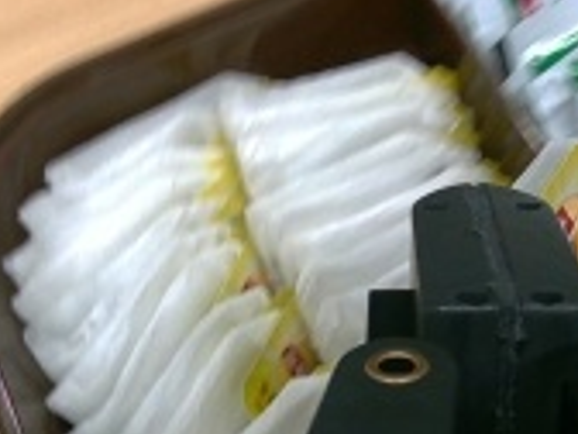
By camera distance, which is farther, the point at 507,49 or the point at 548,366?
the point at 507,49

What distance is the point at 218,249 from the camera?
0.607 ft

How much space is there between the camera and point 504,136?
185 mm

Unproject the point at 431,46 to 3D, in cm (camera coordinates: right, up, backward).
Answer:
(3.9, 4.6, -20.1)

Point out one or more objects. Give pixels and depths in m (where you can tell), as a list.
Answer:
- yellow-edged packet [569, 184]
- white sachets [211, 260]: 0.183 m

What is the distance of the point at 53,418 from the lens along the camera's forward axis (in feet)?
0.55

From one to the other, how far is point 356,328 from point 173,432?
4.6 centimetres

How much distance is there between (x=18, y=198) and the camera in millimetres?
185

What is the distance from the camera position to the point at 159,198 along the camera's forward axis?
0.618 feet

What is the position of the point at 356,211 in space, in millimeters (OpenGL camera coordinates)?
(17, 1, -181)

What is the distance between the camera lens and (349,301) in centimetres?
17.2

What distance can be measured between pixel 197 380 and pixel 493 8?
112 millimetres

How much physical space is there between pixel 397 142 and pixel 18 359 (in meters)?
0.10

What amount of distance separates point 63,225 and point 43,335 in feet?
0.09

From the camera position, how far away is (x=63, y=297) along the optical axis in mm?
181

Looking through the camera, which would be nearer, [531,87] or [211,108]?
[531,87]

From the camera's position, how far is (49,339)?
17.7 centimetres

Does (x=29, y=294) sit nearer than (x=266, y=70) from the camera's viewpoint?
Yes
